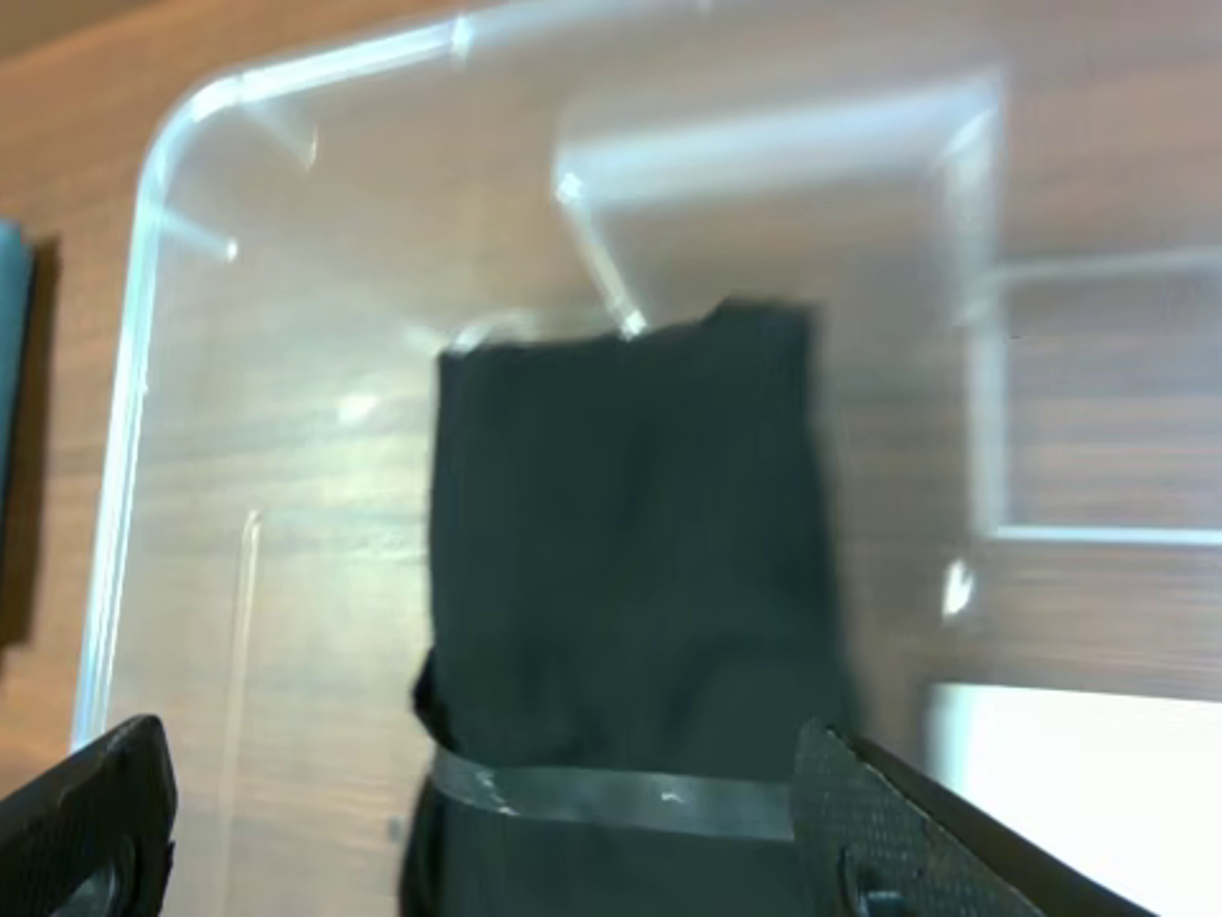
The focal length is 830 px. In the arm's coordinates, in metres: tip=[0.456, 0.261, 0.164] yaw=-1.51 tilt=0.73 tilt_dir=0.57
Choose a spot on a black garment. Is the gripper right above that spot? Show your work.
Black garment: at (637, 653)
Where the gripper would land: (695, 685)
Offset right in the picture: about -0.015 m
Offset up in the picture: about 0.007 m
Picture right, in the arm's axes = (cos(yaw), sin(yaw)) = (cos(-1.51), sin(-1.51)) = (0.061, -0.998)
Picture up, in the arm's axes = (-sin(yaw), cos(yaw)) = (0.998, 0.061)
Move = offset right * picture right + offset up * picture up = -0.015 * (0.061, -0.998) + 0.007 * (0.998, 0.061) = (0.006, 0.015) m
Goal = tip + move = (0.456, 0.261) + (0.006, 0.015) = (0.462, 0.276) m
Distance to move = sqrt(0.006^2 + 0.015^2) = 0.016 m
Lined up (within 0.02 m)? 0.016 < 0.02, so yes
